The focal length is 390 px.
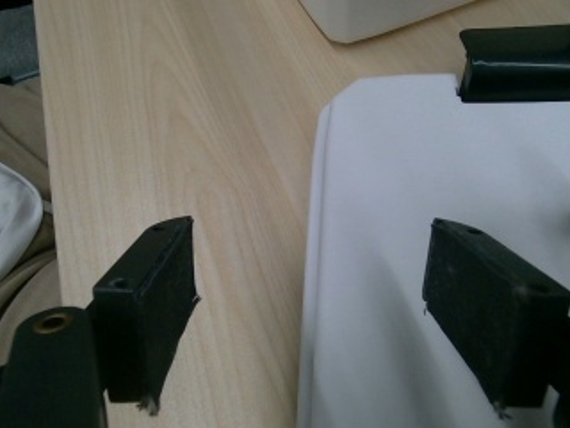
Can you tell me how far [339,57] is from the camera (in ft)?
0.70

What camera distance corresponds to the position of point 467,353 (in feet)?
0.27

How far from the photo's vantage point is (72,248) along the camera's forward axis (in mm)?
182

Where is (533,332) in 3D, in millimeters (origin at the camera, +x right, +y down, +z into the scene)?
(42, 20, 67)

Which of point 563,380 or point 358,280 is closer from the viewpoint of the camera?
point 563,380

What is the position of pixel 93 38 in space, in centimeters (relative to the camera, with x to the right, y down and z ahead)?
(-12.6, -11.5, 24.8)

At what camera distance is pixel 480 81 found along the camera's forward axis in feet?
0.50

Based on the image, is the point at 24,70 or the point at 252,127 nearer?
the point at 252,127

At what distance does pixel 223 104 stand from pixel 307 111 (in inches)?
1.82

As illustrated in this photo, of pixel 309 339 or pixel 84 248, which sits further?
pixel 84 248

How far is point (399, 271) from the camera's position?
130mm

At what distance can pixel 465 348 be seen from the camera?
8.3cm

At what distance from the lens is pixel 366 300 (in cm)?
12.7

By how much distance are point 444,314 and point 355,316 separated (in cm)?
3.9

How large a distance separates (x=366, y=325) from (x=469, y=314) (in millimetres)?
47

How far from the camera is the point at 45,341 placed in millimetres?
59

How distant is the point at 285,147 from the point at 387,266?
0.09 m
